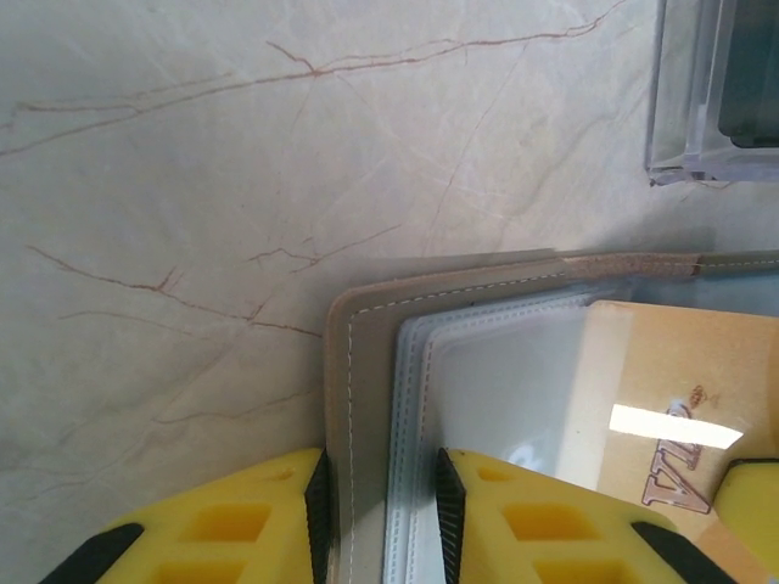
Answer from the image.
Question: Estimate the straight-line distance from the gripper tips to the cover at (365, 402).
Answer: The gap between the jaw tips and the cover at (365, 402) is about 19 millimeters.

